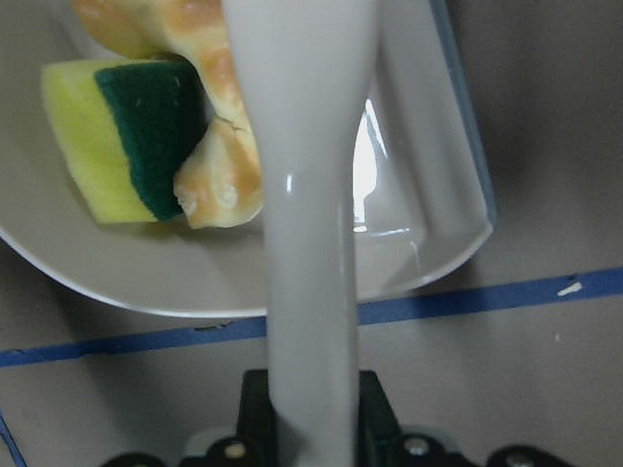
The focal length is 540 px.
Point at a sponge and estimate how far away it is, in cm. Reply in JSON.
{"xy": [125, 117], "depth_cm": 18.0}
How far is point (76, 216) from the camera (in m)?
0.22
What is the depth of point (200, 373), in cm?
26.6
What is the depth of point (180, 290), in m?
0.21
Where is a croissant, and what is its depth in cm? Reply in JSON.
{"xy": [154, 1], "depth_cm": 18.4}
